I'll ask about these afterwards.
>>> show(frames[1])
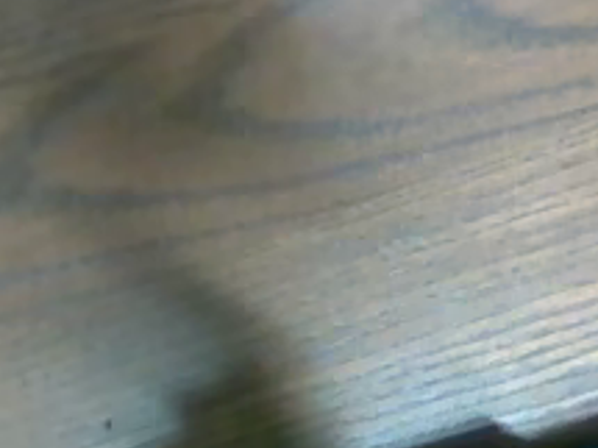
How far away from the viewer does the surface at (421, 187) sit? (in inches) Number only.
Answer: 15
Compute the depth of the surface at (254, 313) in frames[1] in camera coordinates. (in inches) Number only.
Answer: 14
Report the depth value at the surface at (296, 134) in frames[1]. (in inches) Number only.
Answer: 15
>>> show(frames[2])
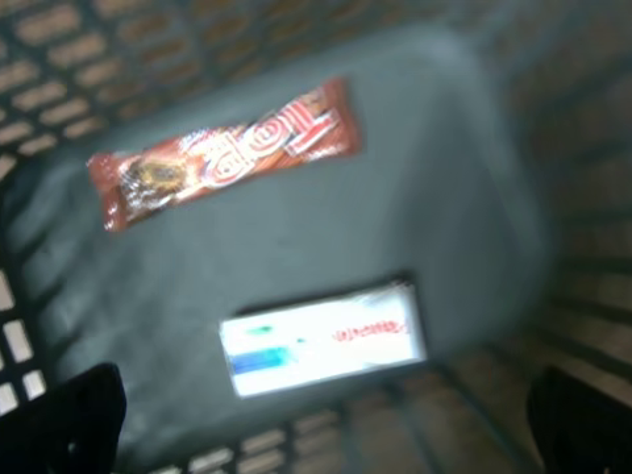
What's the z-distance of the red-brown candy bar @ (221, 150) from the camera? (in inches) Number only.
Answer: 12
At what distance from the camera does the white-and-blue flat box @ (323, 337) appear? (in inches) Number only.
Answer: 11
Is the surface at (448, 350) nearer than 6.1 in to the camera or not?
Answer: no
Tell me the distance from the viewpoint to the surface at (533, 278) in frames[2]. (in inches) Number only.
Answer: 12
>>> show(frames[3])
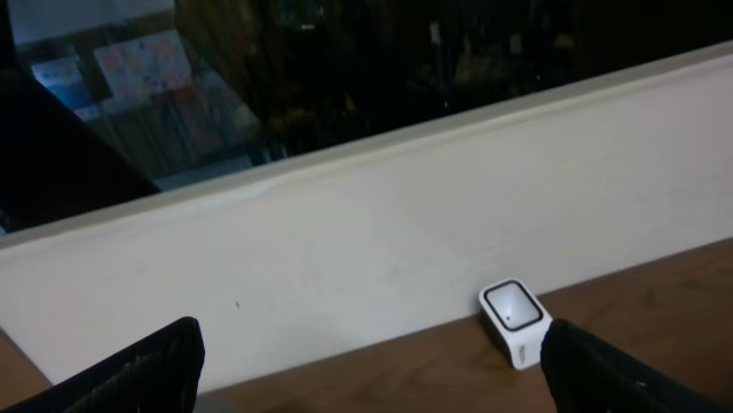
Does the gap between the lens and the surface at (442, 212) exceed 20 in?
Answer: yes
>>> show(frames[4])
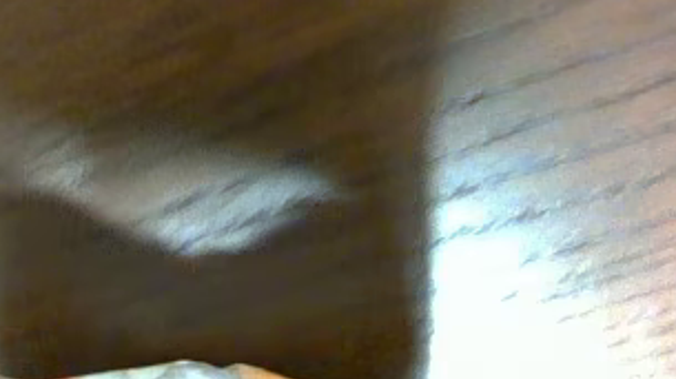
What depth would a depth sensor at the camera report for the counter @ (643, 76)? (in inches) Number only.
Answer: 3
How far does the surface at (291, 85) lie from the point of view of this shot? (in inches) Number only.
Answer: 3
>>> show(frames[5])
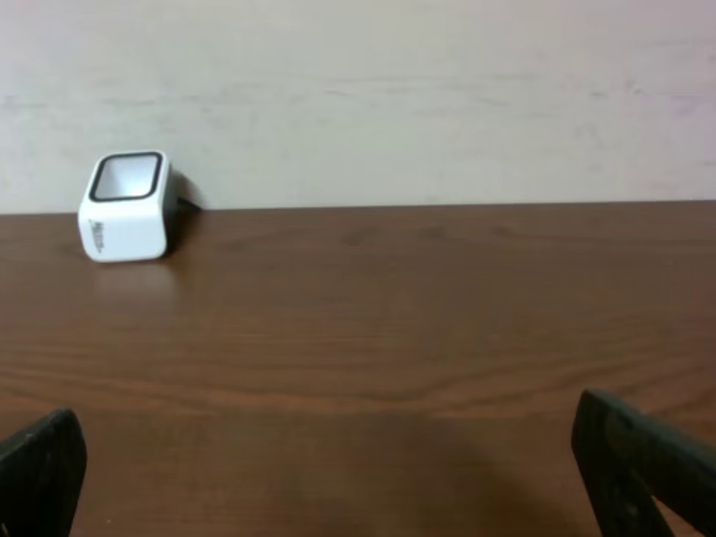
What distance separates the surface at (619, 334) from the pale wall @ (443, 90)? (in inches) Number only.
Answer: 12
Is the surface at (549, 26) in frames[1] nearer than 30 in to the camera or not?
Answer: yes
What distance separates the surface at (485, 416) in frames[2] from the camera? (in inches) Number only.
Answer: 9
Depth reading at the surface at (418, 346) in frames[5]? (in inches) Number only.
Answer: 15
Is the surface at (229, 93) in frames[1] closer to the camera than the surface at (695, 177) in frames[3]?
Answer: yes
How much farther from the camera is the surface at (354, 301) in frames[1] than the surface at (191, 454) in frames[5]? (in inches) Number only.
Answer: 3
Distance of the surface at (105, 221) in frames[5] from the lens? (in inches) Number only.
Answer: 18
